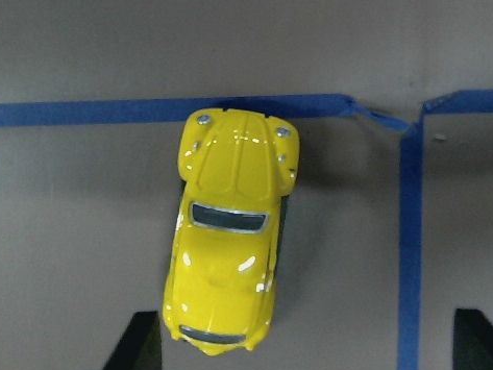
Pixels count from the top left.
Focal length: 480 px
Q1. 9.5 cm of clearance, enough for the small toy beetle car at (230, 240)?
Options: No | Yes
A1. Yes

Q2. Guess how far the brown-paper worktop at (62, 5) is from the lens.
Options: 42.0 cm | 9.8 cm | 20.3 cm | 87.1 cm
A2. 20.3 cm

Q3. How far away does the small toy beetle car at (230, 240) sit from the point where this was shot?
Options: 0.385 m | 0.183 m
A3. 0.183 m

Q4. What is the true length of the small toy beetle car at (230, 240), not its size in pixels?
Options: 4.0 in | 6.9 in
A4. 4.0 in

